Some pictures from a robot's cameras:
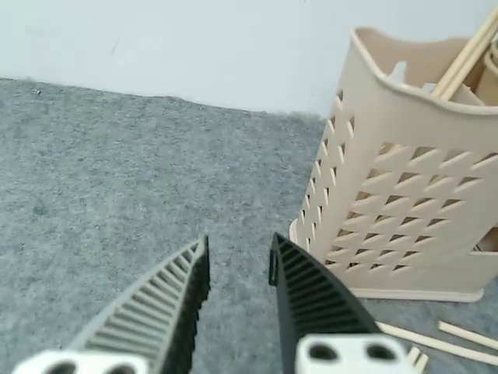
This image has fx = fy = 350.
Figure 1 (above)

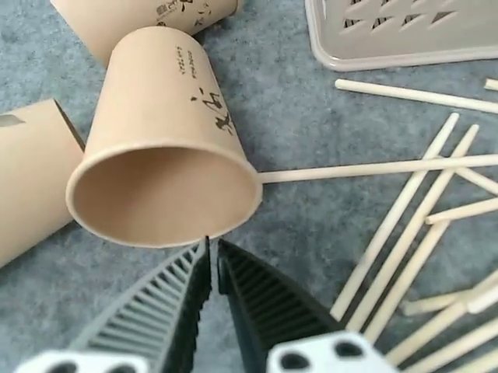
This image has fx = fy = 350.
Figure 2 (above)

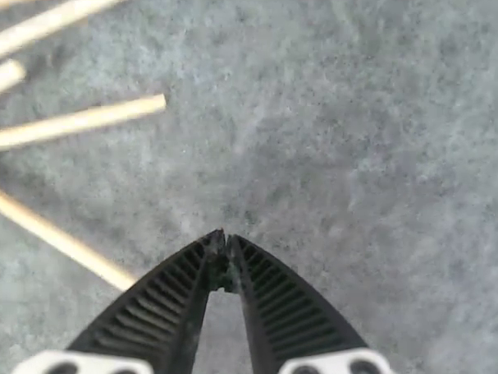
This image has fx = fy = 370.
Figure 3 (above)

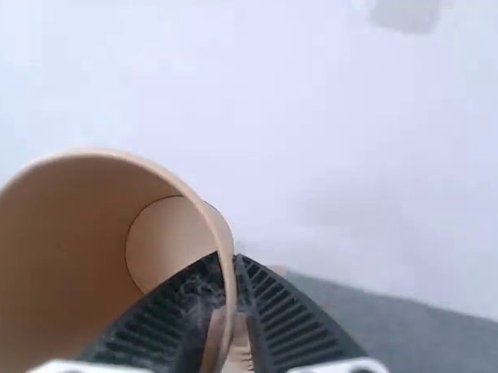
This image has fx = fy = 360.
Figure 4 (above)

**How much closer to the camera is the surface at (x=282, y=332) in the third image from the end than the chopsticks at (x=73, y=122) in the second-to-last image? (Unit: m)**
0.053 m

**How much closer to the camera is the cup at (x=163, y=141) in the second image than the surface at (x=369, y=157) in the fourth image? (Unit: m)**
0.216 m

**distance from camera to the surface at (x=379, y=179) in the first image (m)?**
0.186 m

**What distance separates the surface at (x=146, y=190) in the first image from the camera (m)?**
0.305 m

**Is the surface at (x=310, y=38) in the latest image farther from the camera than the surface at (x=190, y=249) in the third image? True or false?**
True

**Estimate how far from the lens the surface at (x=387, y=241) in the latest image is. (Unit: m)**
0.331 m

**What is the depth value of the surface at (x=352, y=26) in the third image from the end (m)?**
0.182 m

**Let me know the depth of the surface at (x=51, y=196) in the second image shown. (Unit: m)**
0.156 m

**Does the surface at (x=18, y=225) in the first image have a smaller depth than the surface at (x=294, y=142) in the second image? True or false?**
False

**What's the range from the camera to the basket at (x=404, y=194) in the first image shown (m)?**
0.195 m

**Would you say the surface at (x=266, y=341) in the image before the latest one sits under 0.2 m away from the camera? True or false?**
True

